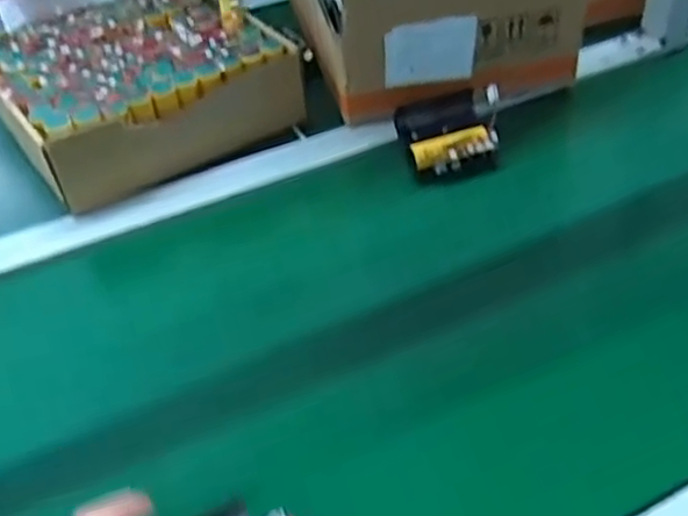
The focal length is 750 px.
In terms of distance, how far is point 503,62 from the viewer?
709 mm

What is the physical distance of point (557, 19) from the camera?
2.297 feet

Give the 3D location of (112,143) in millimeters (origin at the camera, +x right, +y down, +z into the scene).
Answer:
(-190, -94, 638)

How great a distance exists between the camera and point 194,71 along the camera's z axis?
2.217ft

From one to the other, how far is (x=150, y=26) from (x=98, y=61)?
7.0cm

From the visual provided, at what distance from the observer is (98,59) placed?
696 mm

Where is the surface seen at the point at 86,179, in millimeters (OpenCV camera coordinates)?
(-213, -65, 643)

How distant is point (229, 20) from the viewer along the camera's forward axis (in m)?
0.74

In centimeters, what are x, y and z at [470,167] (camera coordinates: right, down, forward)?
(11.5, -8.2, 67.9)

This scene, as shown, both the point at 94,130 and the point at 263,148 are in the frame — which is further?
the point at 263,148

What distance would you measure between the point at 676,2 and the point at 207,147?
0.50 m

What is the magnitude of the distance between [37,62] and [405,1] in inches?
13.08

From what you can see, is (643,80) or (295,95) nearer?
(295,95)

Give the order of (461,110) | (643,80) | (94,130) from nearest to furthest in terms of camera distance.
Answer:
(94,130), (461,110), (643,80)

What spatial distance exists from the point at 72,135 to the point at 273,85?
0.602 feet

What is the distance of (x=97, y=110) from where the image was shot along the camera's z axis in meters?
0.64

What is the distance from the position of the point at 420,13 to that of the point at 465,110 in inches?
3.71

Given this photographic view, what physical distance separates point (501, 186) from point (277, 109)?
1.015ft

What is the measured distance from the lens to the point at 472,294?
958 millimetres

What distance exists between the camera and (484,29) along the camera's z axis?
69.2 centimetres

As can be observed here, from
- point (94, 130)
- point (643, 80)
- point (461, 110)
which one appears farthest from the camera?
point (643, 80)

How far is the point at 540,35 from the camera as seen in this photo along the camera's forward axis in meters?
0.71

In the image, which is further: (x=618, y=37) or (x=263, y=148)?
(x=618, y=37)
